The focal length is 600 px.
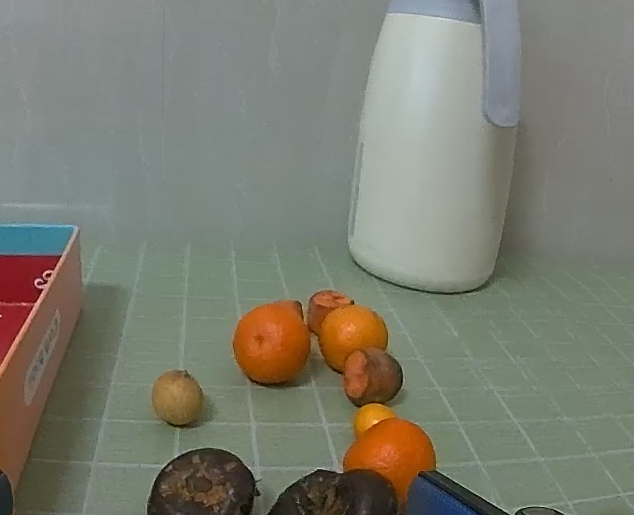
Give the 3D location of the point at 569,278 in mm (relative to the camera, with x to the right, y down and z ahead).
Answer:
(244, 14, 547)

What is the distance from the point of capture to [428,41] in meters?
0.414

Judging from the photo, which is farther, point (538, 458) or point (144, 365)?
point (144, 365)

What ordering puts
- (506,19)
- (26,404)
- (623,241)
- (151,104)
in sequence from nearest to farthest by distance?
(26,404) < (506,19) < (151,104) < (623,241)

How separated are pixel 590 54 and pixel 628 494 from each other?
0.455 meters

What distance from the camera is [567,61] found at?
55.5 cm

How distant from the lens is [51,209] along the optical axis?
0.527 meters

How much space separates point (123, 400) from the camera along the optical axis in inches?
11.47

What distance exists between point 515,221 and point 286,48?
0.930 feet

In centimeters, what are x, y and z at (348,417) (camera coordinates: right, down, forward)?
(1.7, 8.2, 30.3)

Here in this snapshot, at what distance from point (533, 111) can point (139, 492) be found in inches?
20.00

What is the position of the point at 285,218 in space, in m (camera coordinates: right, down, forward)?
(-0.029, -0.036, 0.565)

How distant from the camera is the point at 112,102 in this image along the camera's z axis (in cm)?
50.6

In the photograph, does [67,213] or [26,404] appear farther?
[67,213]

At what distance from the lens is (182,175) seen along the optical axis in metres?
0.538

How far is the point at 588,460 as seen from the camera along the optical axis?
0.287 metres

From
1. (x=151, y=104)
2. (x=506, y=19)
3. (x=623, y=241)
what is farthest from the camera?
(x=623, y=241)

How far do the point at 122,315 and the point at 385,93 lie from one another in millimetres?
250

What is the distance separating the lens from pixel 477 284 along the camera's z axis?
48.1cm

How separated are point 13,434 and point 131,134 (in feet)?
1.175

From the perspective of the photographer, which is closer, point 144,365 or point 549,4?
point 144,365

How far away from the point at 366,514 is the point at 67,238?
26.1cm

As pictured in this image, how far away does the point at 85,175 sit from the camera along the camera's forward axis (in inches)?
20.60
